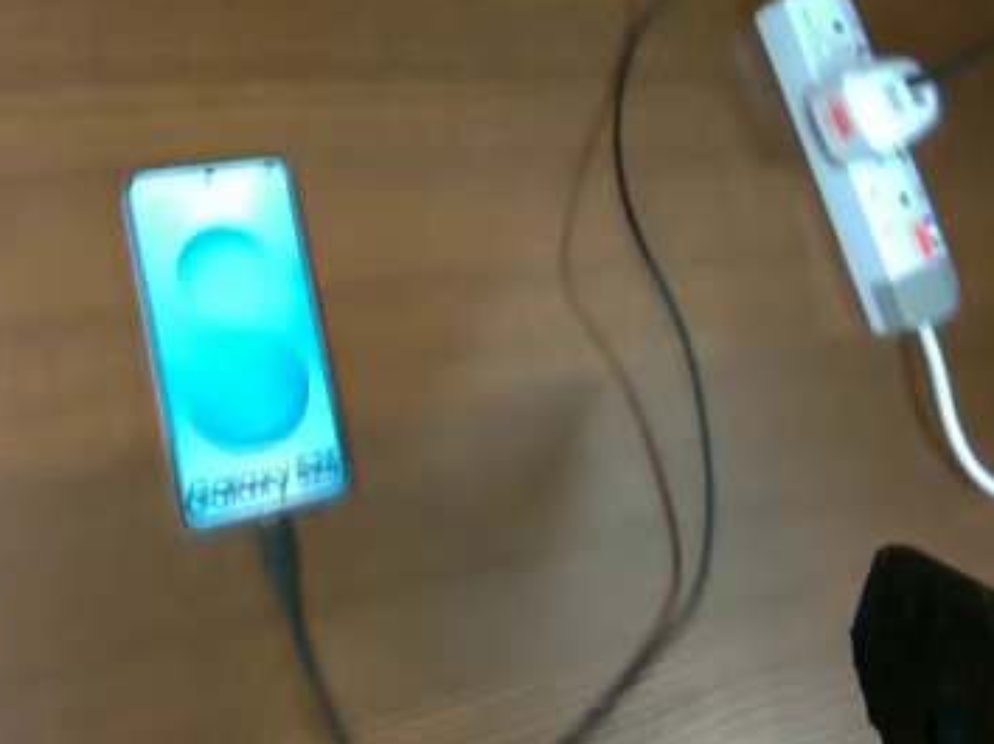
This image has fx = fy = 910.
What gripper opening do I need for the phone? -> 7.1 cm
At what distance from the camera does the phone appear? -> 37.9 cm
How long is the phone? -> 14.6 cm
